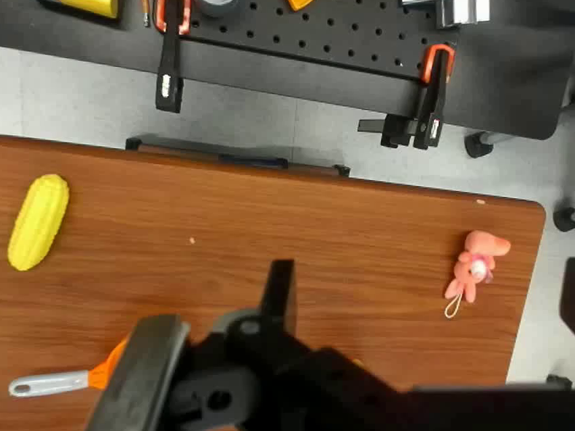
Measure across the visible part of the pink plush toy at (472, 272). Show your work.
Actual size ≈ 11.4 cm
Opposite edges: (451, 317), (492, 234)
Size in the image = √((492 − 451)² + (317 − 234)²) = 93 px
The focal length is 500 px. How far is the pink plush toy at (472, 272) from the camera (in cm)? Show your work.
Distance from the camera = focal length × actual size ÷ size in the image = 500 × 11.4 ÷ 93 = 61.3 cm
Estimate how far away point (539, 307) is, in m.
1.513
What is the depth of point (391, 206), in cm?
54.8
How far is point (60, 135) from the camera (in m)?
1.042
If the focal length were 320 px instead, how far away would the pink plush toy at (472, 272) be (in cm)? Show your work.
Distance from the camera = focal length × actual size ÷ size in the image = 320 × 11.4 ÷ 93 = 39.2 cm
